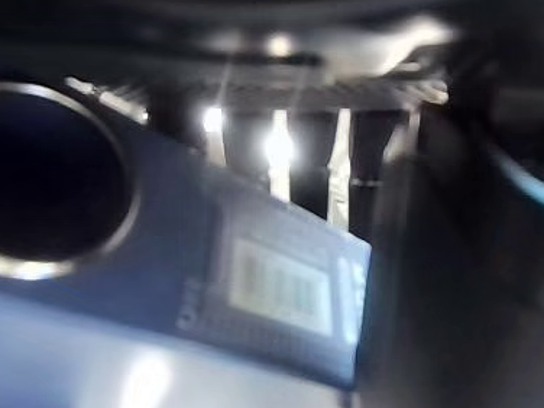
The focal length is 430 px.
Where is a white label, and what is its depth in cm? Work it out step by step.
Location: (272, 285)
Endpoints: (273, 318), (292, 259)
Size in pixels = sqrt((292 - 273)**2 + (318 - 259)**2) = 62 px
Physical size ~ 1.2 cm
Distance = focal length * physical size / size in pixels = 430 * 1.2 / 62 = 8.3 cm
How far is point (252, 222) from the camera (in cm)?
8.3
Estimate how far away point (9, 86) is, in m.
0.058
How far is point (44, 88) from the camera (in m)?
0.061
